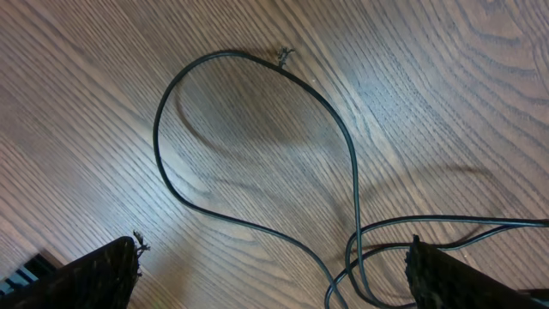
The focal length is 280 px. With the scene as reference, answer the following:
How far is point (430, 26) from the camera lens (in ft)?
0.707

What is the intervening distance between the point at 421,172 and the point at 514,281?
162 millimetres

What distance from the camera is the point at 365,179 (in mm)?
257

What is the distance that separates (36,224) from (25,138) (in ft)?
0.312

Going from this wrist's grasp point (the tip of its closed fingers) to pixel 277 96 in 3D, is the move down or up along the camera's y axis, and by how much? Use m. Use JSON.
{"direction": "up", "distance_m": 0.083}

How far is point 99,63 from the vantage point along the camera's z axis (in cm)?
23.7

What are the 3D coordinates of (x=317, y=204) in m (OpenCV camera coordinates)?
(0.041, 0.048, 0.268)

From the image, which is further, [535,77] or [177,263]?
[177,263]

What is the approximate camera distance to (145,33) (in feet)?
0.746

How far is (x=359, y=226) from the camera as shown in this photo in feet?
0.889

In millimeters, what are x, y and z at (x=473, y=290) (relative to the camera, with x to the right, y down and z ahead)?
(47, 32, 65)

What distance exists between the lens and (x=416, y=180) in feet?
0.837

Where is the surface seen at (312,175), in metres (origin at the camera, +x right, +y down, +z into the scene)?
(0.034, 0.019, 0.259)

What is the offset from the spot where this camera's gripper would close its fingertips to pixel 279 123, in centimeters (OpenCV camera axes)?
(0.4, -6.2, 15.0)

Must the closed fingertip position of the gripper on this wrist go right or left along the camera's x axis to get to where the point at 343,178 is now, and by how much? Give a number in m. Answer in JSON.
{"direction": "right", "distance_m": 0.064}

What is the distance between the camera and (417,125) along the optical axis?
0.239 metres

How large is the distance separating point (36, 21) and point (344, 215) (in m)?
0.317

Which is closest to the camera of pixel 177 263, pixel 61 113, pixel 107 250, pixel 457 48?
pixel 107 250

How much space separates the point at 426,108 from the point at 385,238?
130 millimetres

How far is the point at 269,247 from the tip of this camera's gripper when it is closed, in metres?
0.200

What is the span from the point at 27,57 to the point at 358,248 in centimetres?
34.6

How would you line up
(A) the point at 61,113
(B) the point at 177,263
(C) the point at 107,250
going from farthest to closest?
(B) the point at 177,263
(A) the point at 61,113
(C) the point at 107,250

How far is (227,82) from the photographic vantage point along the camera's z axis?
236 millimetres

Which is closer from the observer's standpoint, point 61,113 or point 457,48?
point 457,48

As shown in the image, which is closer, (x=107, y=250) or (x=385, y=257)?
(x=107, y=250)

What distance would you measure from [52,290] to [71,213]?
0.278 metres

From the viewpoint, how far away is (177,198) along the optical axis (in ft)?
0.893
